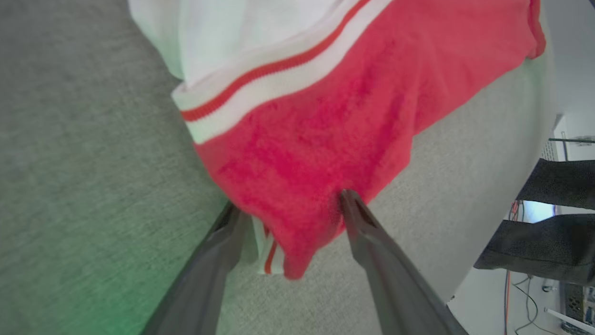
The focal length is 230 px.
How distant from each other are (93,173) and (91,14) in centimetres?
6.8

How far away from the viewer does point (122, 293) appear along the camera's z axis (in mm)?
98

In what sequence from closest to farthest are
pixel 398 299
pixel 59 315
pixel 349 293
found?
pixel 398 299 < pixel 59 315 < pixel 349 293

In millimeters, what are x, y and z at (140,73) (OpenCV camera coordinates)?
(-69, -42, 101)

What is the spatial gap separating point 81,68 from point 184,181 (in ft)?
0.20

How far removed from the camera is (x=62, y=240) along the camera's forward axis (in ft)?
0.29

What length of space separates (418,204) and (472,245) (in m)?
0.12

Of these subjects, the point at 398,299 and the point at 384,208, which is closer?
the point at 398,299

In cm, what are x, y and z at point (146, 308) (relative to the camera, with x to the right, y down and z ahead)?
(-6.6, 6.1, 10.1)

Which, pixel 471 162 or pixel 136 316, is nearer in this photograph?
pixel 136 316

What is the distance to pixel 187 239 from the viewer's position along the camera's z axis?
4.27 inches

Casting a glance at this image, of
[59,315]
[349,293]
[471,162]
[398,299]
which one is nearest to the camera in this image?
[398,299]

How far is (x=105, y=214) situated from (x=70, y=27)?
7.9cm

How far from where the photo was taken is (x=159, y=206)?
103 millimetres

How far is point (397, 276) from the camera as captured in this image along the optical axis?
0.216ft

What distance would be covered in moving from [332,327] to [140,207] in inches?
5.38

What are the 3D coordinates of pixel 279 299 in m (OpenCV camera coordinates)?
(-0.010, 0.072, 0.131)

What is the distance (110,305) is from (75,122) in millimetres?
77

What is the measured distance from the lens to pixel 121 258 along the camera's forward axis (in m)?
0.10

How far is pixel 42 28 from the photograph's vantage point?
3.39 inches

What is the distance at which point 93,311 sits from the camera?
0.09 m

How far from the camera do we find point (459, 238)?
229 millimetres

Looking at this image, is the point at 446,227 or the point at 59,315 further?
the point at 446,227
